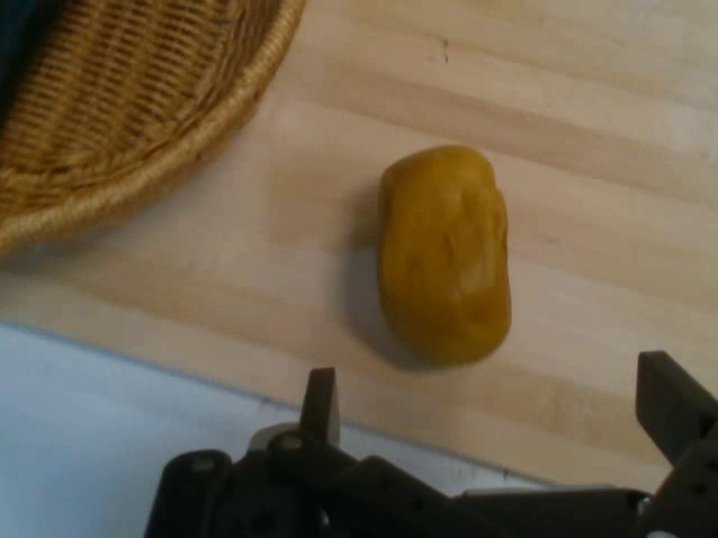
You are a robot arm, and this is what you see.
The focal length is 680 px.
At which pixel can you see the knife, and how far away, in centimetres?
This image doesn't seem to have a knife in it.
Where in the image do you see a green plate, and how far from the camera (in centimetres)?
I can't answer that: there isn't a green plate in the photo.
